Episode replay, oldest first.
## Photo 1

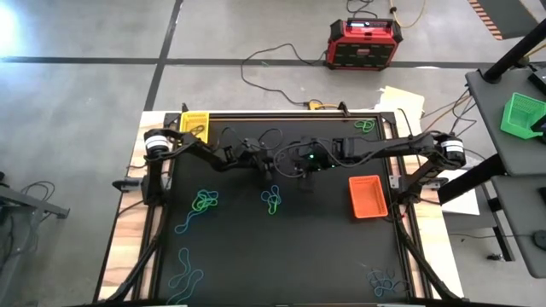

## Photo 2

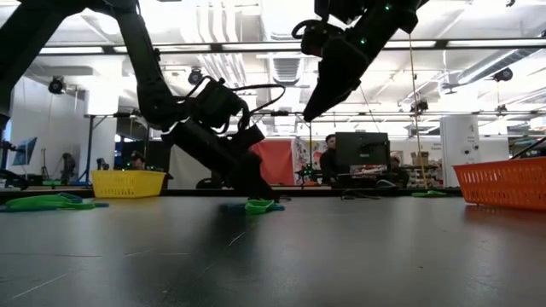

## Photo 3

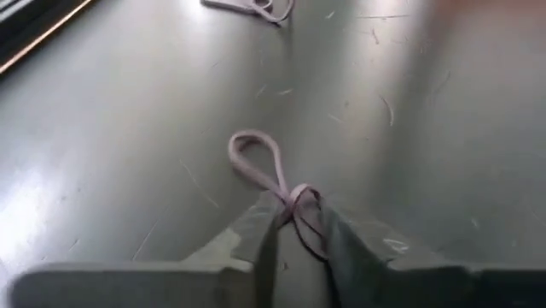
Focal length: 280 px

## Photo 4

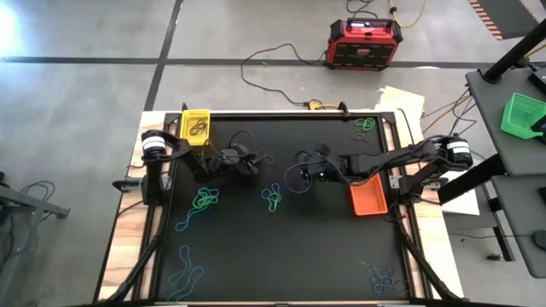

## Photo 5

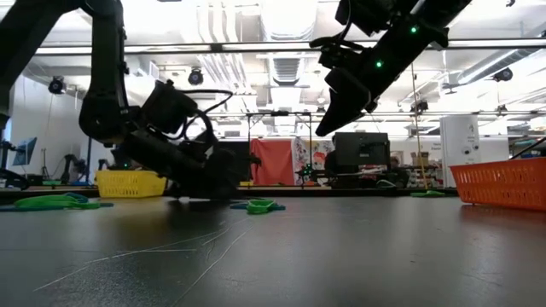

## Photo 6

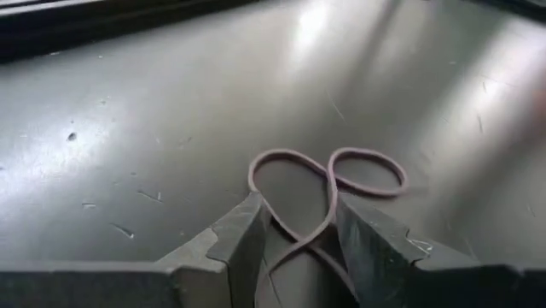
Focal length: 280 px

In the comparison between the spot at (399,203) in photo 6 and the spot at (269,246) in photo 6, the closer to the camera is the spot at (269,246) in photo 6.
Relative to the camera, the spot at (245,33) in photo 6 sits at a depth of 20.2 cm.
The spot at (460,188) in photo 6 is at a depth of 13.3 cm.
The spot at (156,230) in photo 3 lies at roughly 8.0 cm from the camera.
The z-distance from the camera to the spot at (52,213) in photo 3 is 8.3 cm.
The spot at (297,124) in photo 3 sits 9.4 cm from the camera.
